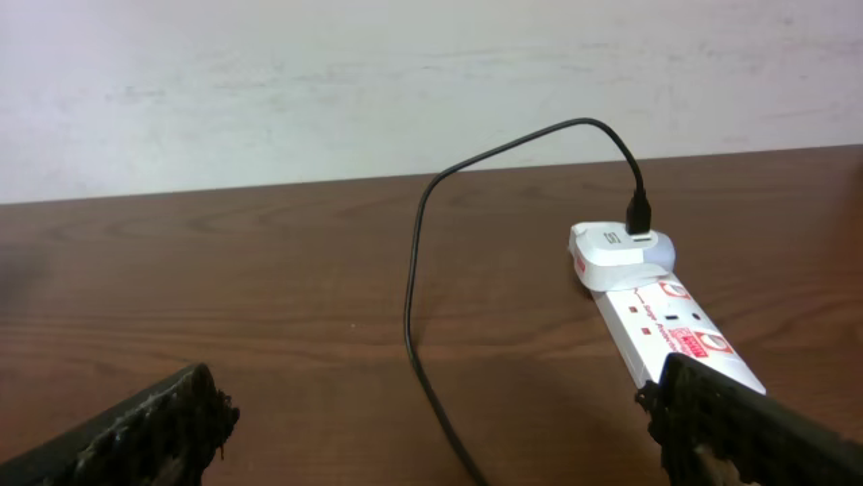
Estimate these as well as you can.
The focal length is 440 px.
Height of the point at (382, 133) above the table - 6.3 cm
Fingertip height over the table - 16.5 cm
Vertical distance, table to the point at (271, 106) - 11.2 cm
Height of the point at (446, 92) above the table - 11.0 cm
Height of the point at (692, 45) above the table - 14.4 cm
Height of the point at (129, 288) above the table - 0.0 cm
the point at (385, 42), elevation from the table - 17.6 cm
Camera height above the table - 24.4 cm
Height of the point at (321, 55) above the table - 16.7 cm
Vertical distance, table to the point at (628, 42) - 15.3 cm
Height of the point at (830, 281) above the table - 0.0 cm
